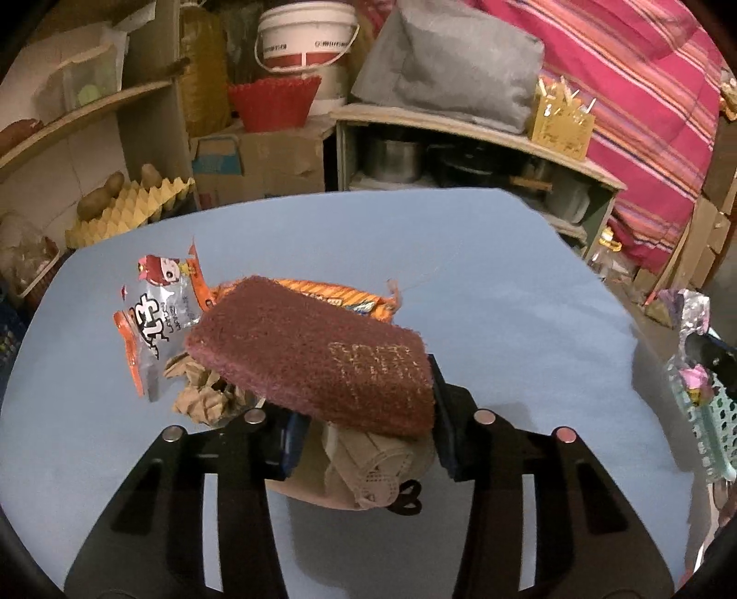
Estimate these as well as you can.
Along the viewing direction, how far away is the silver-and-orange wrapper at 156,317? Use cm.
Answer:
~12.5 centimetres
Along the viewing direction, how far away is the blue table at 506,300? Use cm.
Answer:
~22.1 centimetres
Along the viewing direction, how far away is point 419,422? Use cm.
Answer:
~8.1 centimetres
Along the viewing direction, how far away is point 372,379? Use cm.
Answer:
~8.3 centimetres
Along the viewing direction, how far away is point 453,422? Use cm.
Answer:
~7.5 centimetres
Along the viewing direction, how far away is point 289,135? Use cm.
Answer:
~49.0 centimetres
